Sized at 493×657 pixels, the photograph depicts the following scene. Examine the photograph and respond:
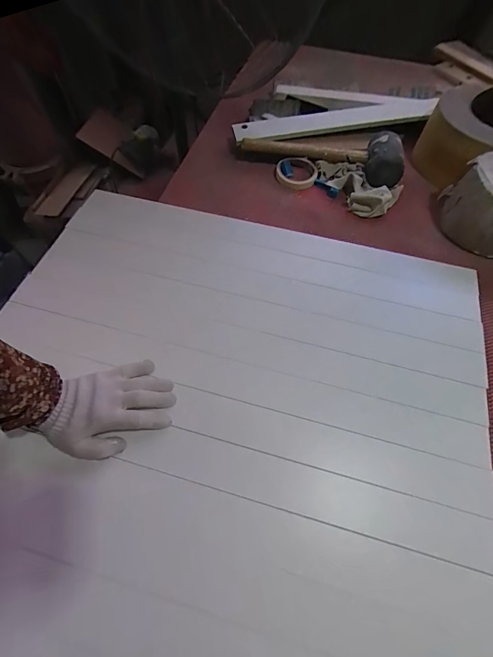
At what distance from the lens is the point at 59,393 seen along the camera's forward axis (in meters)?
0.404

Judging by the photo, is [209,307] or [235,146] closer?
[209,307]

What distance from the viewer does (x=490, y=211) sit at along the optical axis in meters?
0.528

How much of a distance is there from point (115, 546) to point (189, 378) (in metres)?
0.221

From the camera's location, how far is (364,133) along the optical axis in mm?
711

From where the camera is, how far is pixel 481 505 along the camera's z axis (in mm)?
395

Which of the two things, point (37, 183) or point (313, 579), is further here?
point (37, 183)

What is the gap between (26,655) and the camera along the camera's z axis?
320 mm

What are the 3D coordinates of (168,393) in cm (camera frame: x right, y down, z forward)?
(-11.3, 9.4, 45.1)

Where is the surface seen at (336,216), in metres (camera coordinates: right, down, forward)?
(0.197, -0.243, 0.680)

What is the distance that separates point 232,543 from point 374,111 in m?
0.875

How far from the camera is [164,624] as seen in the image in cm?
34.4

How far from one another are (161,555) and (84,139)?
4.002 ft

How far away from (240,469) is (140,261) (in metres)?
0.404

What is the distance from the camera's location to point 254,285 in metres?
0.538

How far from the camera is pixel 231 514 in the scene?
39.4cm

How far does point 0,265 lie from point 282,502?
1.275 meters

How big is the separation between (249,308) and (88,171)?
3.430 ft

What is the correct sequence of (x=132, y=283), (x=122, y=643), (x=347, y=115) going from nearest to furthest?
(x=122, y=643)
(x=132, y=283)
(x=347, y=115)

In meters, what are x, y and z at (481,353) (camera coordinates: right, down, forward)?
(0.369, 0.039, 0.490)

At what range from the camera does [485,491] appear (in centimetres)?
40.5

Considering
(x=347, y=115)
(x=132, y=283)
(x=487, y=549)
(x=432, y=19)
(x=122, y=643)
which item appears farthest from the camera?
(x=432, y=19)
